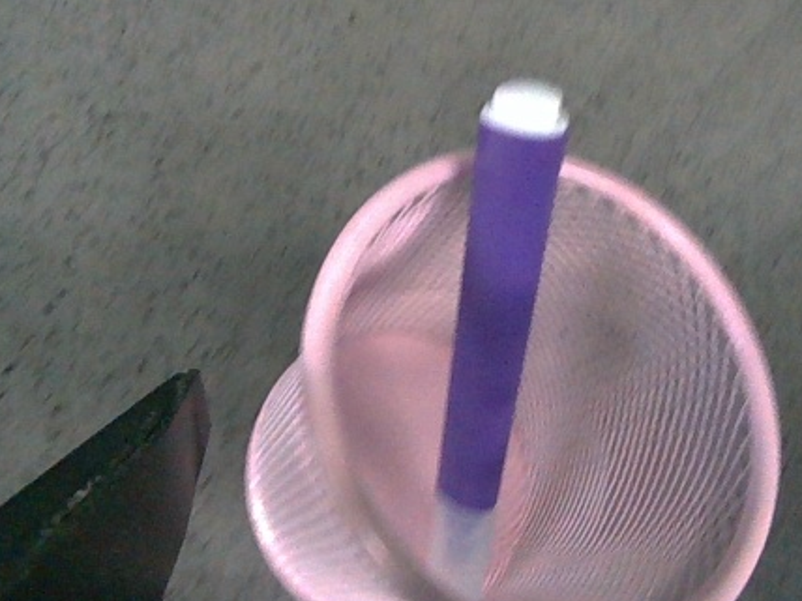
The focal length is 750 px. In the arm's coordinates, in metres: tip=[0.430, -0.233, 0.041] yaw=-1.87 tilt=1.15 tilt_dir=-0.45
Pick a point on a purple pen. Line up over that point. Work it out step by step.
Purple pen: pixel (504, 311)
Going straight down, the gripper lands at: (329, 554)
Error right in the picture ≈ 0.010 m
Error up in the picture ≈ 0.027 m
Picture right, in the arm's axes = (cos(yaw), sin(yaw)) = (cos(-1.87), sin(-1.87)) = (-0.295, -0.956)
Picture up, in the arm's axes = (-sin(yaw), cos(yaw)) = (0.956, -0.295)
Move = error right × picture right + error up × picture up = 0.010 × (-0.295, -0.956) + 0.027 × (0.956, -0.295) = (0.023, -0.018) m
Goal = tip + move = (0.430, -0.233) + (0.023, -0.018) = (0.453, -0.251) m
Distance to move = √(0.023² + (-0.018)²) = 0.029 m
Lined up before the move (within 0.02 m)? 0.029 ≥ 0.02, so no
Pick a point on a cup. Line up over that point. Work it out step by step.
Cup: pixel (660, 347)
Going straight down, the gripper lands at: (329, 554)
Error right in the picture ≈ 0.051 m
Error up in the picture ≈ 0.031 m
Picture right, in the arm's axes = (cos(yaw), sin(yaw)) = (cos(-1.87), sin(-1.87)) = (-0.295, -0.956)
Picture up, in the arm's axes = (-sin(yaw), cos(yaw)) = (0.956, -0.295)
Move = error right × picture right + error up × picture up = 0.051 × (-0.295, -0.956) + 0.031 × (0.956, -0.295) = (0.015, -0.058) m
Goal = tip + move = (0.430, -0.233) + (0.015, -0.058) = (0.445, -0.291) m
Distance to move = √(0.015² + (-0.058)²) = 0.060 m
Lined up before the move (within 0.02 m)? 0.060 ≥ 0.02, so no
